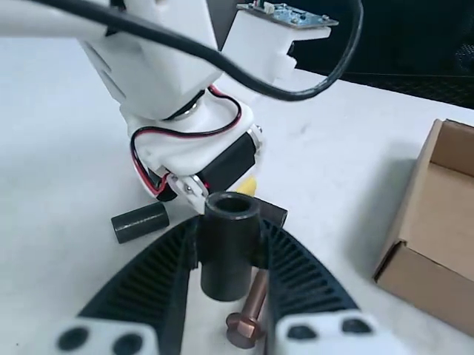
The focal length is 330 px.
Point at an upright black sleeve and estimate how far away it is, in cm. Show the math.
Location: (231, 270)
Edges: (227, 191), (231, 301)
Size in the image = sqrt((231 - 227)^2 + (301 - 191)^2) = 110 px
Actual size: about 3.9 cm
Depth = focal length * actual size / size in the image = 330 * 3.9 / 110 = 11.7 cm
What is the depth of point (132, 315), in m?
0.079
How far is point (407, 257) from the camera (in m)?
0.177
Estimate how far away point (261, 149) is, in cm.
16.6
